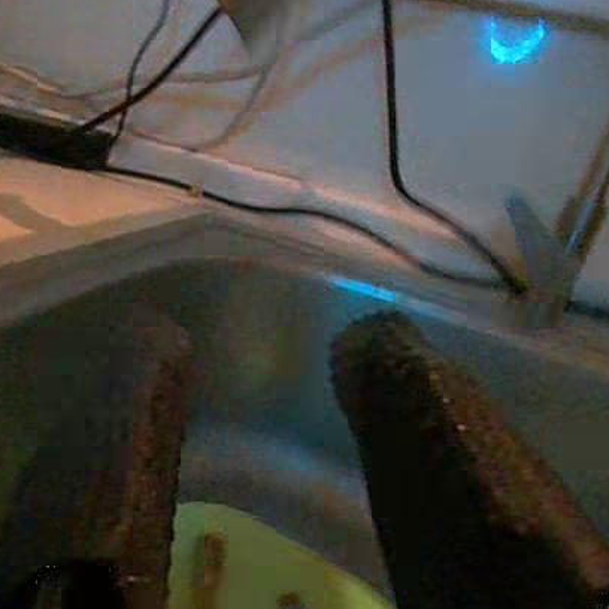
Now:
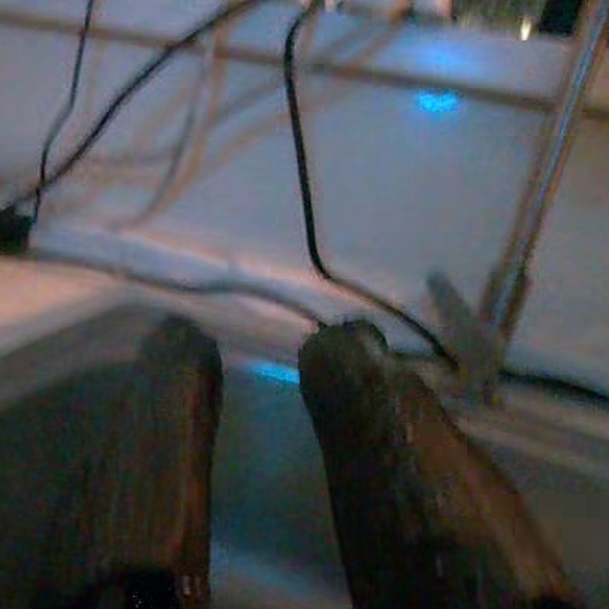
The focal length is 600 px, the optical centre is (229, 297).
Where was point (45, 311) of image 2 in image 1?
[132, 214]
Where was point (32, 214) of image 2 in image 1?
[114, 130]
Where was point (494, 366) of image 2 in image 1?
[565, 289]
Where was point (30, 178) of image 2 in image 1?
[116, 96]
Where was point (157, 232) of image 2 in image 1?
[234, 153]
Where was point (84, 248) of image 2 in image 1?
[162, 166]
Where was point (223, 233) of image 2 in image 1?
[299, 157]
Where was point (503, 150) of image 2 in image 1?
[592, 80]
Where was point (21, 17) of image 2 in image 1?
out of view
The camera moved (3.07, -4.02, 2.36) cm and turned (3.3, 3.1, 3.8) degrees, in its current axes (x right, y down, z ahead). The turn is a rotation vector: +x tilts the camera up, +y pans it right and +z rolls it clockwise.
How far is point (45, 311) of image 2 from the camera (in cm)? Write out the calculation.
Same point in image 1: (132, 214)
Lens distortion: small
Corrected for the turn = (132, 214) rotated by (-3.3, -3.1, -3.8) degrees = (95, 256)
Shift in y = 256 - 311 = -55 px
Pixels from centre = 256 - 297 = -41 px
Depth = (focal length * move down - pixels from centre * move ahead) / shift = (600 * (-4.02) - (-41) * 2.36) / (-55) = (-2412 - (-96.76)) / (-55) = -2315.24 / (-55) = 42.1 cm
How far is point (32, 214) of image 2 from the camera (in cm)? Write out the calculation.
Same point in image 1: (114, 130)
Lens distortion: small
Corrected for the turn = (114, 130) rotated by (-3.3, -3.1, -3.8) degrees = (72, 174)
Shift in x = 72 - 32 = 40 px
Pixels from centre = 72 - 229 = -157 px
Depth = (focal length * move right - pixels from centre * move ahead) / shift = (600 * 3.07 - (-157) * 2.36) / 40 = (1842 - (-370.52)) / 40 = 2212.52 / 40 = 55.3 cm
